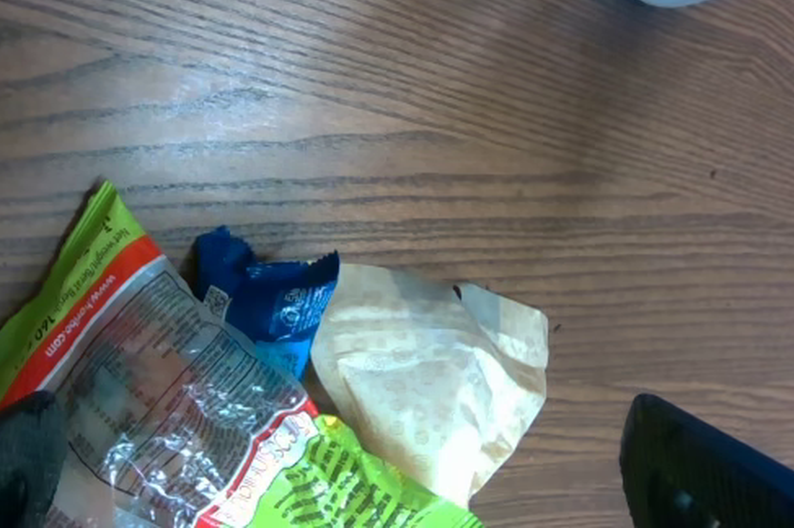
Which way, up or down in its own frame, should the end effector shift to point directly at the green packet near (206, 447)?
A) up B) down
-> B) down
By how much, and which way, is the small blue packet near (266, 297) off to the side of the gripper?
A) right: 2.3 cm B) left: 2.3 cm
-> B) left: 2.3 cm
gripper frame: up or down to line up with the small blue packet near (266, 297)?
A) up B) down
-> B) down
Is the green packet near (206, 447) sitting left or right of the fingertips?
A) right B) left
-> B) left
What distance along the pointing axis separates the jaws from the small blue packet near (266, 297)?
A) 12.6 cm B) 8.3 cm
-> B) 8.3 cm
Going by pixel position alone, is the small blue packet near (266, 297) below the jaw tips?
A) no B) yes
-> A) no
